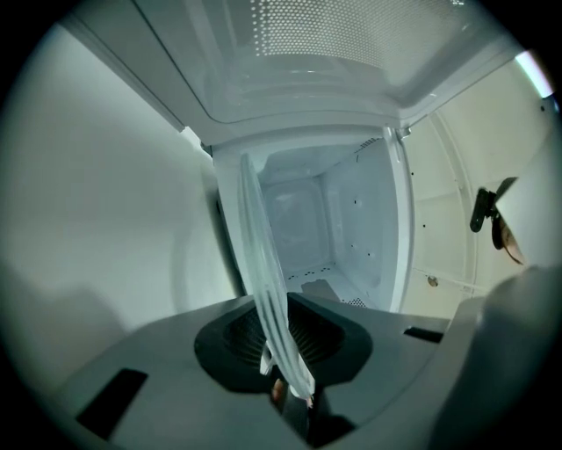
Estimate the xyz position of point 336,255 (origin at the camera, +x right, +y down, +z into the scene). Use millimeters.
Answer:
(159, 83, 366)

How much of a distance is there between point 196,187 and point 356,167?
0.233 metres

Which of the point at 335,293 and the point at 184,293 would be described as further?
the point at 335,293

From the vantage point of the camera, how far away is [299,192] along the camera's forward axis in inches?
14.02

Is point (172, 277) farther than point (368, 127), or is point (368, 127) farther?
point (368, 127)

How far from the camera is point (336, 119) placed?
96mm

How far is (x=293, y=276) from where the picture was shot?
0.376 metres

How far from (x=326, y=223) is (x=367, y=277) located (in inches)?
7.09

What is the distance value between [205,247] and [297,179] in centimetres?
29.0

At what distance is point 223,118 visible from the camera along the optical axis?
0.237 ft

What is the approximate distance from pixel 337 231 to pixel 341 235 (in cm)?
1.4

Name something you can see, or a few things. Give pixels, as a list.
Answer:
- clear round glass turntable plate (262,289)

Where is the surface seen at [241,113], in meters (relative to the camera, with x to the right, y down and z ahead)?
(-0.029, -0.078, 0.073)

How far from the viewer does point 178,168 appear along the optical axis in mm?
100

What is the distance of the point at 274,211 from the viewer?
36.4 centimetres

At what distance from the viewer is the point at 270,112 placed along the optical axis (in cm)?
7.8

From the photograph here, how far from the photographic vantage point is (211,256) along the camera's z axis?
0.131 m

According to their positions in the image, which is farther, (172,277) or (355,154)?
(355,154)
